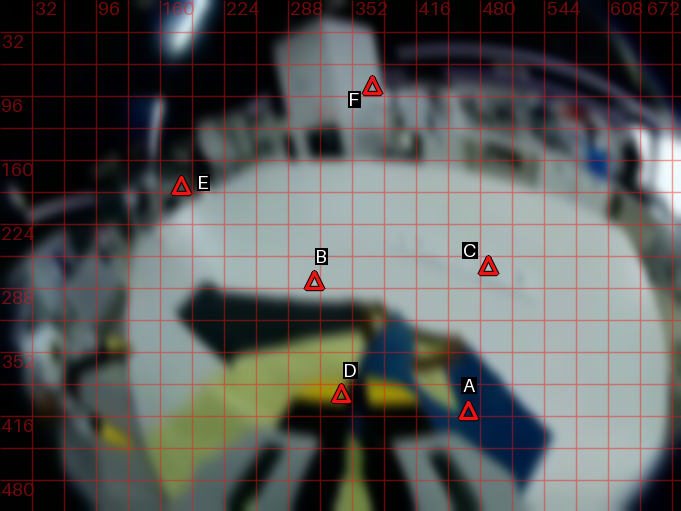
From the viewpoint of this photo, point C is 13 in away.
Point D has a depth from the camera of 3 in.
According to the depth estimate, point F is 88 in from the camera.
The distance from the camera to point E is 135 in.
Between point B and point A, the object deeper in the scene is point B.
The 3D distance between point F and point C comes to 123 in.
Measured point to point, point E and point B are 195 in apart.
